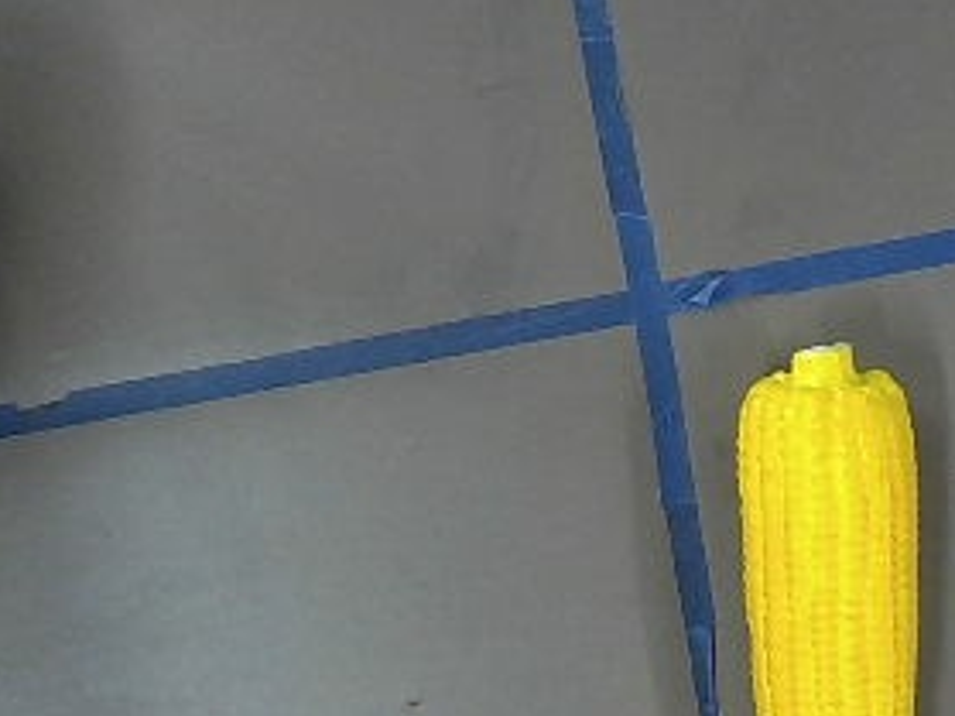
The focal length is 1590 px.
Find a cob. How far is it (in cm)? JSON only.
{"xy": [826, 426], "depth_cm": 44.2}
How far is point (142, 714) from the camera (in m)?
0.496
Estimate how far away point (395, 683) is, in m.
0.497
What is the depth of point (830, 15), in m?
0.459
